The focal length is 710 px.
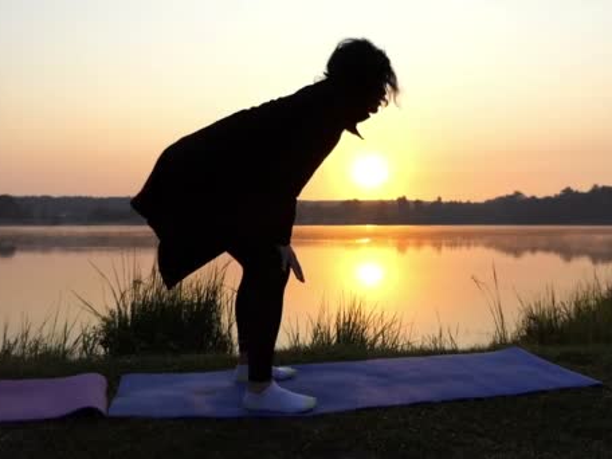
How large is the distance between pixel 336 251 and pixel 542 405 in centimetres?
1772

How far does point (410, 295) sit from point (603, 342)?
556 centimetres

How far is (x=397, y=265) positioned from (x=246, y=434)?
13297 millimetres

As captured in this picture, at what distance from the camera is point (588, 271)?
36.5 feet

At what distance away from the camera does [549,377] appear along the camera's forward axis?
281cm

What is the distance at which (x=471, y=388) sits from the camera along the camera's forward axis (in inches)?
105

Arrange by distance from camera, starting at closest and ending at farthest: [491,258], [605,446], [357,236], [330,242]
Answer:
[605,446], [491,258], [330,242], [357,236]

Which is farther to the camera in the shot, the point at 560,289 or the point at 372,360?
the point at 560,289

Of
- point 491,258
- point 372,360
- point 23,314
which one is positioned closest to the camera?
point 372,360

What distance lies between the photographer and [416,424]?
7.43 ft

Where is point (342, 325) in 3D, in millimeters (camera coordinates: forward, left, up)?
(4780, -250, -649)

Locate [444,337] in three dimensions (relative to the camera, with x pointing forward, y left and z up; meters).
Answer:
(6.31, -1.24, -0.97)

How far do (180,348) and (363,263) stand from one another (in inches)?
442

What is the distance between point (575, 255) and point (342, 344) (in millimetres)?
13045

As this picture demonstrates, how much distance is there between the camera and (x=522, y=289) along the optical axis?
9664mm

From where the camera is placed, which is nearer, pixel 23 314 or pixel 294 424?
pixel 294 424

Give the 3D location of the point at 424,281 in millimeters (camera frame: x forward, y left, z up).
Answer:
(11705, -1973, -858)

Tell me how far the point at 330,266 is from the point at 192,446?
12010 millimetres

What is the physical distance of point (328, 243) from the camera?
87.6 feet

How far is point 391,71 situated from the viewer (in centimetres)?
243

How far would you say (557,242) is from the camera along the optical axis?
23579mm

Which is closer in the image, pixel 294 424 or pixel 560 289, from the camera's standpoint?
pixel 294 424

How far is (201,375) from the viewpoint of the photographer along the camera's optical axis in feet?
9.82
